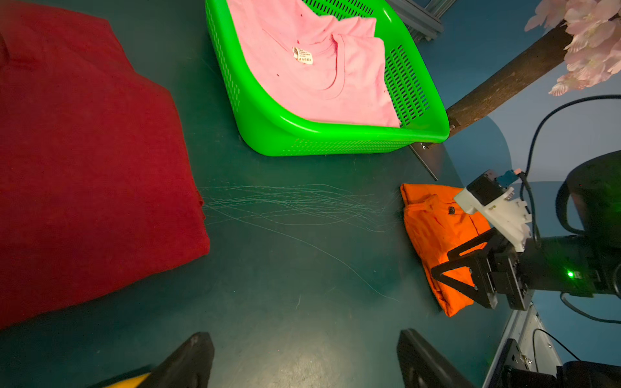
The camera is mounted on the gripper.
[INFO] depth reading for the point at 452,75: 24 inches
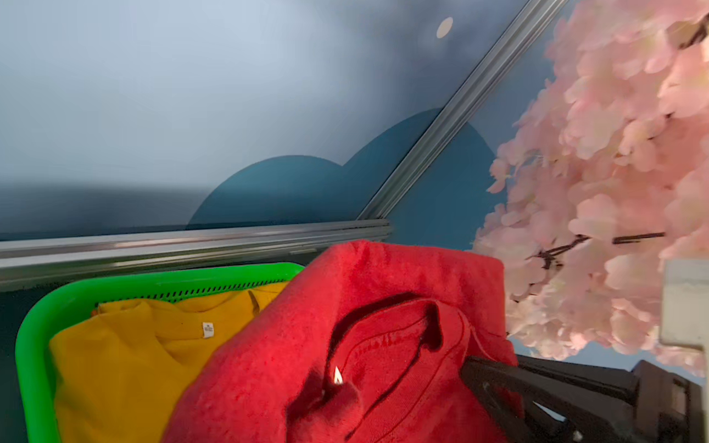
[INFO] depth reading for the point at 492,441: 10 inches
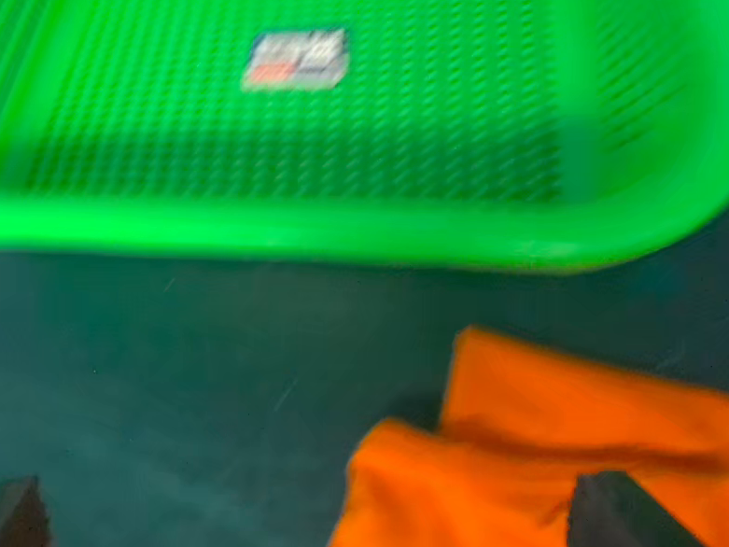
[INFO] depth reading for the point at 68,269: 13 inches
